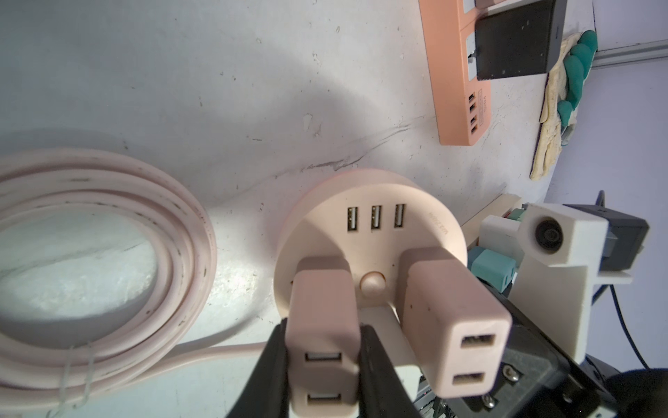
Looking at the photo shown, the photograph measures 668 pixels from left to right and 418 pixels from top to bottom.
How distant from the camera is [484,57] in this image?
20.3 centimetres

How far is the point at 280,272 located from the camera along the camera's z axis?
0.111 metres

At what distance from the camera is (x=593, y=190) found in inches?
23.99

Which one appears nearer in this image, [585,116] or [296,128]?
[296,128]

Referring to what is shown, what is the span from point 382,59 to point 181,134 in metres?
0.151

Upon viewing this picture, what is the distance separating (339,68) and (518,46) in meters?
0.146

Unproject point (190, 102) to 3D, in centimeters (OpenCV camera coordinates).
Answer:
(-6.9, -4.8, 11.7)

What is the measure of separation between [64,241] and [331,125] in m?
0.150

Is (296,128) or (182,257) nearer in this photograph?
(182,257)

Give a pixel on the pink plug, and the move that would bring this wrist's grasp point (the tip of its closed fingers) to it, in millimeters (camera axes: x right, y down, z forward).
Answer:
(321, 318), offset (-2, -18, -21)

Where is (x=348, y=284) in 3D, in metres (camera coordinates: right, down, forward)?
(0.008, 0.028, 0.092)

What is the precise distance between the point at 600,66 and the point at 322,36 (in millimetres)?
910

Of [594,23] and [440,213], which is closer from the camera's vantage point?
[440,213]

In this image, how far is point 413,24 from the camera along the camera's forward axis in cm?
19.5

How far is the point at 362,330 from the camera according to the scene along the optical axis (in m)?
0.078

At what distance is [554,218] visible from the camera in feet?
0.454

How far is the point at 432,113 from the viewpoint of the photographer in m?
0.238

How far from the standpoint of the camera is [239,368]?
16.9 centimetres
